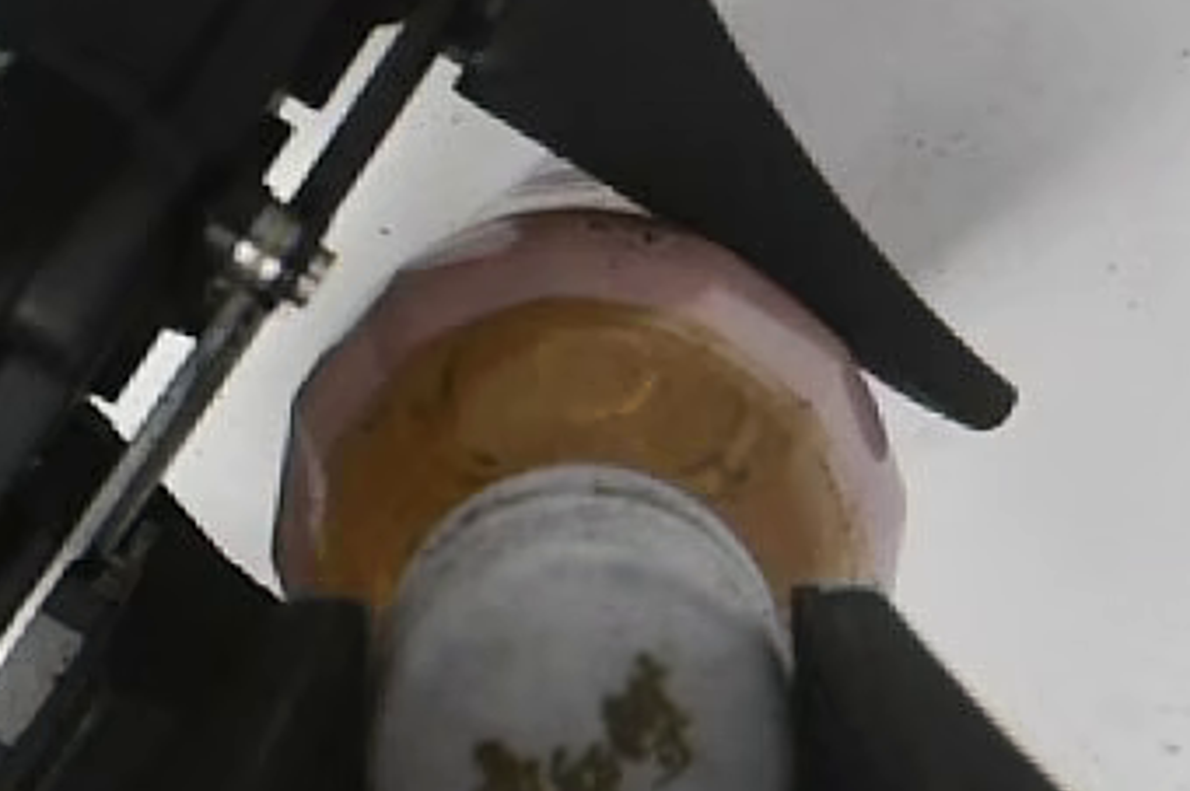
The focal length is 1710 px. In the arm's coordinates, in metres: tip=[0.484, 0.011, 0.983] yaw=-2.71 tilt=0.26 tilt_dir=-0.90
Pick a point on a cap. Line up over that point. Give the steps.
Cap: pixel (579, 754)
Where the gripper would land: (587, 734)
Error right in the picture ~ 0.001 m
Error up in the picture ~ 0.004 m
Picture right, in the arm's axes = (cos(yaw), sin(yaw)) = (cos(-2.71), sin(-2.71)) = (-0.908, -0.418)
Picture up, in the arm's axes = (-sin(yaw), cos(yaw)) = (0.418, -0.908)
Move = error right * picture right + error up * picture up = 0.001 * (-0.908, -0.418) + 0.004 * (0.418, -0.908) = (0.001, -0.004) m
Target = tip + move = (0.484, 0.011) + (0.001, -0.004) = (0.485, 0.007) m
Distance to move = sqrt(0.001**2 + (-0.004)**2) = 0.004 m
Lined up before the move (within 0.02 m)? 0.004 < 0.02, so yes
